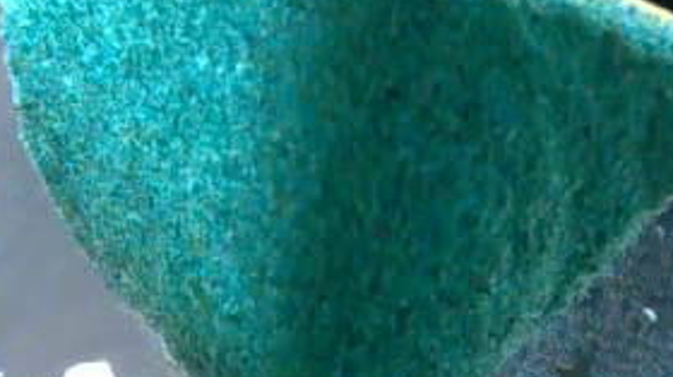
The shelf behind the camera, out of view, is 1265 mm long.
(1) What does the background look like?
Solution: It is plain grey on the left and dark and speckled at the lower right.
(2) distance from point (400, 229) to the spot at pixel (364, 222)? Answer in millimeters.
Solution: 3 millimetres.
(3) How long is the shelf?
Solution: 1265 mm
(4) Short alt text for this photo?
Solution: Close-up of a fuzzy teal-green material
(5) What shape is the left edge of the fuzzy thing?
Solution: Smoothly curved
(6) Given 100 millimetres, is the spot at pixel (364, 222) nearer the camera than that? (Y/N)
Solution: Y.
